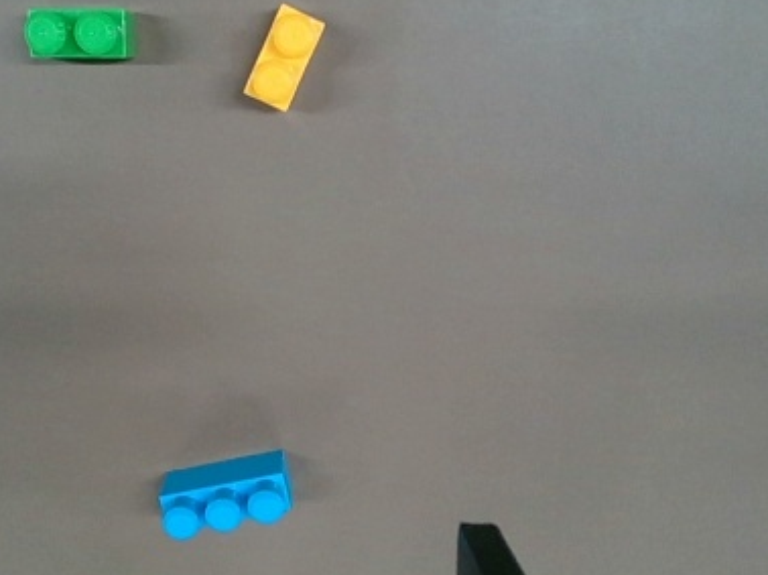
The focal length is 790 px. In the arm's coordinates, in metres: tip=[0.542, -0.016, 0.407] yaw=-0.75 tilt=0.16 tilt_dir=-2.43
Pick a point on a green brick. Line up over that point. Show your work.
Green brick: at (57, 33)
Going straight down, the gripper lands at: (273, 190)
Error right in the image ≈ -0.133 m
Error up in the image ≈ 0.111 m
Image right, in the arm's axes = (cos(yaw), sin(yaw)) = (cos(-0.75), sin(-0.75)) = (0.732, -0.682)
Image up, in the arm's axes = (-sin(yaw), cos(yaw)) = (0.682, 0.732)
Move = error right * image right + error up * image up = -0.133 * (0.732, -0.682) + 0.111 * (0.682, 0.732) = (-0.022, 0.172) m
Target = tip + move = (0.542, -0.016) + (-0.022, 0.172) = (0.520, 0.156) m
Distance to move = sqrt((-0.022)^2 + 0.172^2) = 0.173 m
Lined up to begin with (within 0.02 m)? 0.173 >= 0.02, so no
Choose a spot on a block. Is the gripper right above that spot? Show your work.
Block: at (216, 494)
Going straight down, the gripper lands at: (273, 190)
Error right in the image ≈ -0.045 m
Error up in the image ≈ -0.217 m
Image right, in the arm's axes = (cos(yaw), sin(yaw)) = (cos(-0.75), sin(-0.75)) = (0.732, -0.682)
Image up, in the arm's axes = (-sin(yaw), cos(yaw)) = (0.682, 0.732)
Move = error right * image right + error up * image up = -0.045 * (0.732, -0.682) + (-0.217) * (0.682, 0.732) = (-0.181, -0.128) m
Target = tip + move = (0.542, -0.016) + (-0.181, -0.128) = (0.361, -0.144) m
Distance to move = sqrt((-0.181)^2 + (-0.128)^2) = 0.222 m
Lined up (within 0.02 m)? 0.222 >= 0.02, so no
